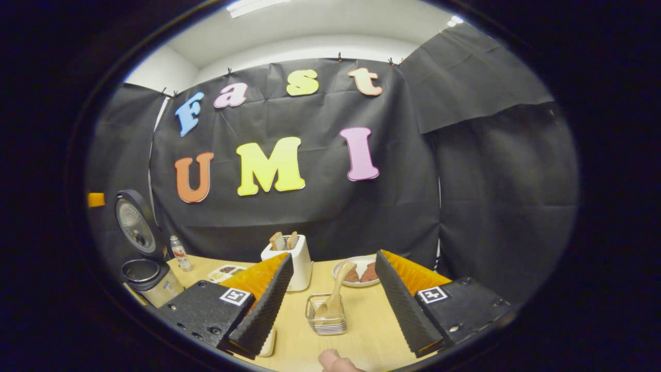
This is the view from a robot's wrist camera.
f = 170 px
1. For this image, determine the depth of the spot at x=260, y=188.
Around 75.6 cm
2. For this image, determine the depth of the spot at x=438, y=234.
Around 80.3 cm
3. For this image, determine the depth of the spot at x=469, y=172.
Around 55.0 cm
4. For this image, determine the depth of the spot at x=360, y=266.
Around 54.1 cm
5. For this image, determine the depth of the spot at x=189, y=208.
Around 66.5 cm
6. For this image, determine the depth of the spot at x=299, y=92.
Around 77.3 cm
